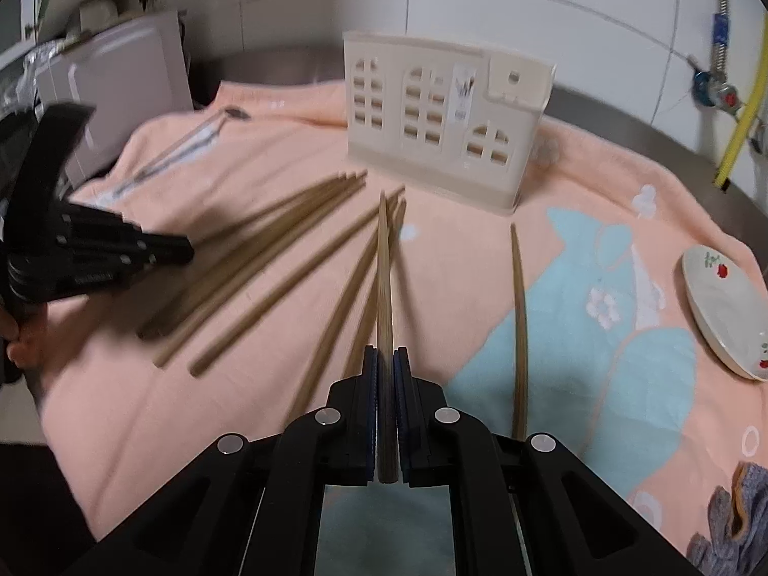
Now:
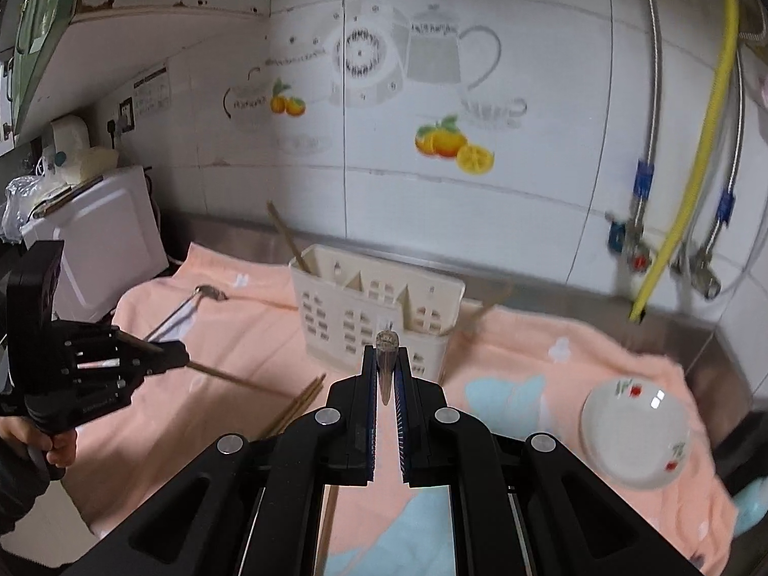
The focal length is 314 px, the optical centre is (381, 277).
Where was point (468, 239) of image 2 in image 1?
[547, 54]
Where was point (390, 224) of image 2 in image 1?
[458, 32]
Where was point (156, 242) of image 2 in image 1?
[182, 84]
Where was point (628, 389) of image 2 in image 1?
[716, 265]
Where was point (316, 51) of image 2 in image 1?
out of view
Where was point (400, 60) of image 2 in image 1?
out of view
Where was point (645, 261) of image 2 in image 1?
[734, 101]
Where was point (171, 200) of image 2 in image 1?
[204, 48]
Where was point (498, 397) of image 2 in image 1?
[585, 230]
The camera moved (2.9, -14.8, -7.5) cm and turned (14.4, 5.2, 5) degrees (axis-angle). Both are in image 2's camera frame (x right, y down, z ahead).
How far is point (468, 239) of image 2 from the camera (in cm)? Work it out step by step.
Match in image 1: (547, 54)
Lens distortion: too large to triangulate
Depth ≈ 40.3 cm
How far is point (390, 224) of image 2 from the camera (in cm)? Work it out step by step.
Match in image 1: (458, 32)
Lens distortion: too large to triangulate
Depth ≈ 43.4 cm
